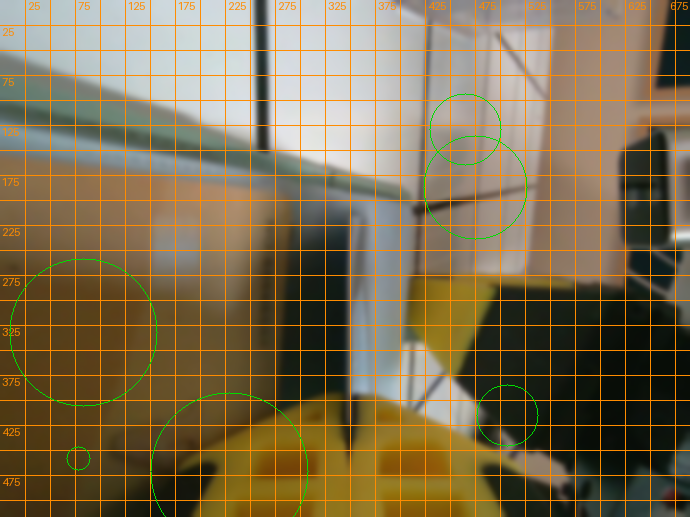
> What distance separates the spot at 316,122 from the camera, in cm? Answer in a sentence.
Measured from the camera, the spot at 316,122 is 11.1 centimeters away.
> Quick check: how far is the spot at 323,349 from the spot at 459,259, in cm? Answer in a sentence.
The 3D distance between the spot at 323,349 and the spot at 459,259 comes to 15.9 centimeters.
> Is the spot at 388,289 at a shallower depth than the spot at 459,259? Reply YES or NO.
YES.
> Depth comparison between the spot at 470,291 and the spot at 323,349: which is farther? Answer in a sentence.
Between the spot at 470,291 and the spot at 323,349, the greater distance from the camera belongs to the spot at 470,291.
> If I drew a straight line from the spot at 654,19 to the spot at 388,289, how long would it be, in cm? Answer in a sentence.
The spot at 654,19 and the spot at 388,289 sit about 54.4 centimeters from each other.
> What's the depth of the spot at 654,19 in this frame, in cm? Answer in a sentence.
The camera sees the spot at 654,19 at a depth of 46.9 centimeters.
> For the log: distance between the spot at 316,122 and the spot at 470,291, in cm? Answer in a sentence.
The straight-line distance between the spot at 316,122 and the spot at 470,291 is 7.7 centimeters.
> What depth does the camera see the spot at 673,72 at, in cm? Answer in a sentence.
In camera coordinates, the spot at 673,72 has a depth of 47.0 centimeters.
